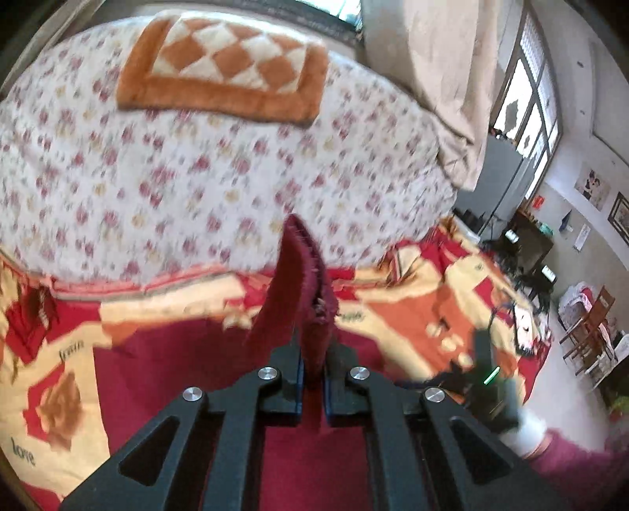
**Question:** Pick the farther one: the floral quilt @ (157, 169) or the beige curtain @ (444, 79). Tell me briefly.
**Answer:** The farther one is the beige curtain.

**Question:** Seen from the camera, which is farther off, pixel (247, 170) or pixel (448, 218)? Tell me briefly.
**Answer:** Pixel (448, 218), by depth.

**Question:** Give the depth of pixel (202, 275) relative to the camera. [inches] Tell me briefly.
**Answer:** It's roughly 15.3 inches from the lens.

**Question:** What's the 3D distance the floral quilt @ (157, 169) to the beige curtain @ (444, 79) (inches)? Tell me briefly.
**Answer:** 37.9 inches

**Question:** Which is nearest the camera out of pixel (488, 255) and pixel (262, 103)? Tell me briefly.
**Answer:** Pixel (262, 103) is closer.

